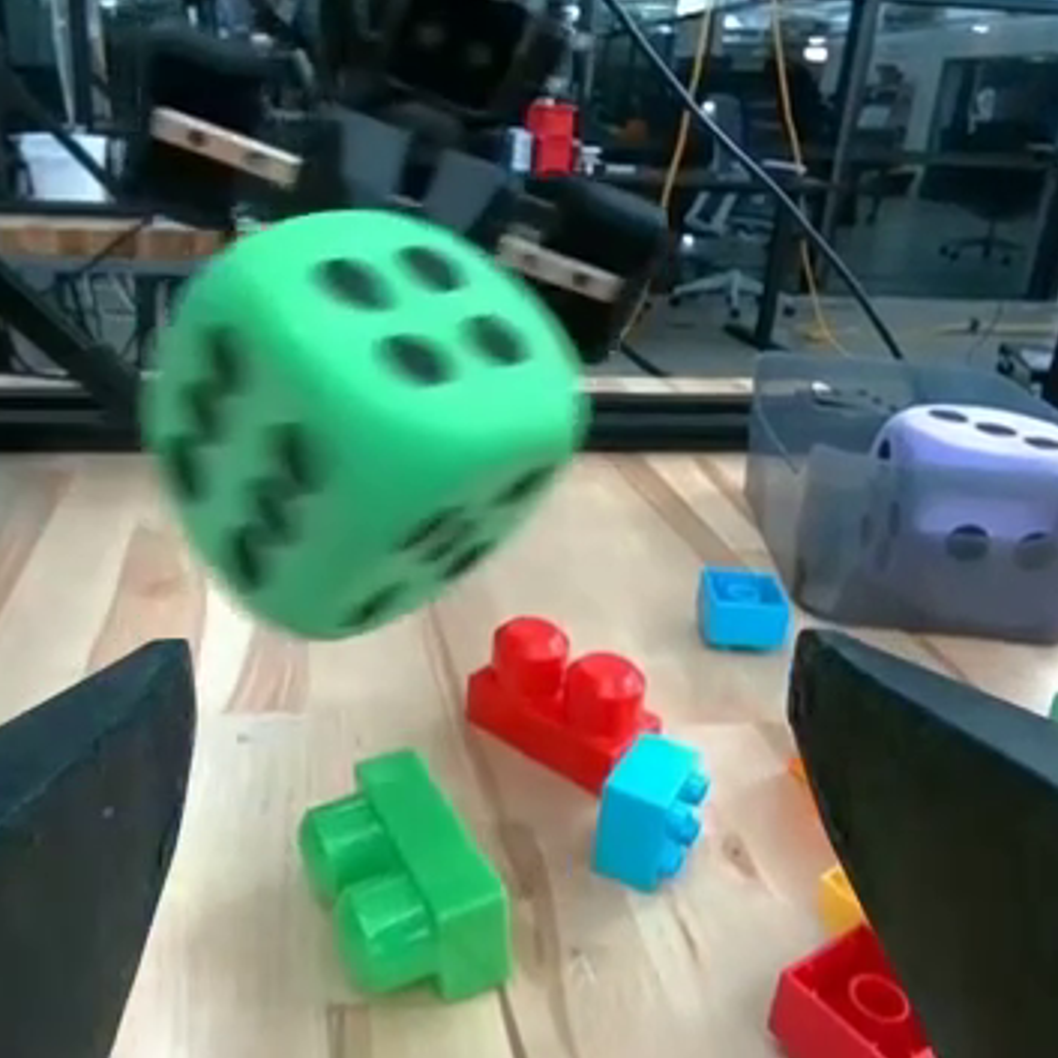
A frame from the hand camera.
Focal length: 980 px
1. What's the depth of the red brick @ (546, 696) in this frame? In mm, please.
342 millimetres
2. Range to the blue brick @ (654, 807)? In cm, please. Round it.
27 centimetres
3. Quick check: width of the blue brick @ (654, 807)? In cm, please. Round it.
3 centimetres
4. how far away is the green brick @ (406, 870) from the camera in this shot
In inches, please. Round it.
10 inches
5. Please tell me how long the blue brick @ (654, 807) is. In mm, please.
46 millimetres
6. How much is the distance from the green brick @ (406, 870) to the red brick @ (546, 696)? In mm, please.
106 millimetres
